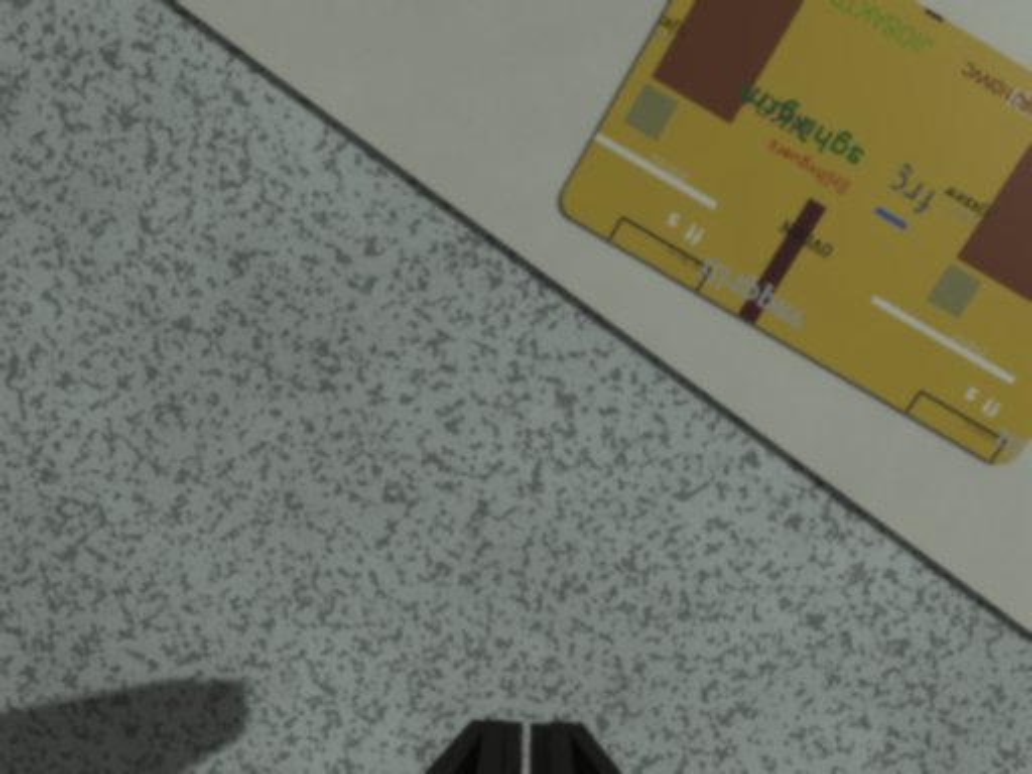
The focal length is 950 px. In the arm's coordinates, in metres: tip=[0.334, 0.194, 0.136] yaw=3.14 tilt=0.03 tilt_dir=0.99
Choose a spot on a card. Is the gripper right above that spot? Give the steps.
Card: at (839, 194)
Spot straight below the gripper: (535, 584)
Gap right in the image ≈ 0.047 m
Gap up in the image ≈ 0.067 m
Image right, in the arm's axes = (cos(yaw), sin(yaw)) = (cos(3.14), sin(3.14)) = (-1.000, 0.002)
Image up, in the arm's axes = (-sin(yaw), cos(yaw)) = (-0.002, -1.000)
Move = gap right × image right + gap up × image up = 0.047 × (-1.000, 0.002) + 0.067 × (-0.002, -1.000) = (-0.047, -0.067) m
New position = tip + move = (0.334, 0.194) + (-0.047, -0.067) = (0.287, 0.127) m
Length of the move = √((-0.047)² + (-0.067)²) = 0.082 m
Lined up (within 0.02 m)? 0.082 ≥ 0.02, so no
